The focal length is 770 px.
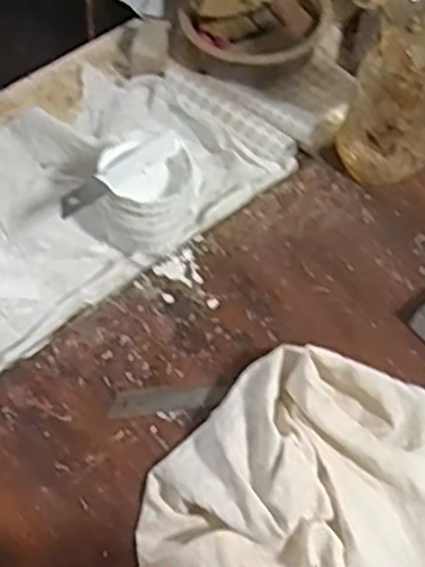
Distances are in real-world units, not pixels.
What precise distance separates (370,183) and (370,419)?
192 mm

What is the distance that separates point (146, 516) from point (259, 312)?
0.531ft

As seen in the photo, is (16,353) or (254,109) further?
(254,109)

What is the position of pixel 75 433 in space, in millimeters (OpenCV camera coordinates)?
(-89, 97, 498)

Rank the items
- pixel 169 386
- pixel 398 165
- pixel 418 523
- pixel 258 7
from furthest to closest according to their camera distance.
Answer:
pixel 258 7 → pixel 398 165 → pixel 169 386 → pixel 418 523

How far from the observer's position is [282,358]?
49.1cm

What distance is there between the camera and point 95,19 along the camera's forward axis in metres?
0.706

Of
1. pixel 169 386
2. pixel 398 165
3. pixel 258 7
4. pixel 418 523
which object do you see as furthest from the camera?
pixel 258 7

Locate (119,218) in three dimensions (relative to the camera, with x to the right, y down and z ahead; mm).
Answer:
(-65, -45, 536)

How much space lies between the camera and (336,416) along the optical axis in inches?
17.70

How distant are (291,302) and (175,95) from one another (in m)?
0.206

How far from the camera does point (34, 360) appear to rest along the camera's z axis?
1.689ft

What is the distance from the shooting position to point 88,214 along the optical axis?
0.577 metres

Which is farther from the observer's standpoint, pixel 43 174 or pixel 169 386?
pixel 43 174

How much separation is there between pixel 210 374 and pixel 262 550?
13.0 centimetres

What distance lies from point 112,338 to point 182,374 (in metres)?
0.055

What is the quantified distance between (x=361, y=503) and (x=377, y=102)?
265 millimetres

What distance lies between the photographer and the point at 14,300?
0.556 meters

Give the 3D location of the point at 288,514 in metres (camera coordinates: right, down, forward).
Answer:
(0.041, 0.125, 0.422)

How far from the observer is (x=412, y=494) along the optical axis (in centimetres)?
43.5

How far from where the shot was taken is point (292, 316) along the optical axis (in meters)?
0.549

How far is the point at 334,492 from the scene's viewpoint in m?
0.439

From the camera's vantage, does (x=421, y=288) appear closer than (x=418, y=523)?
No
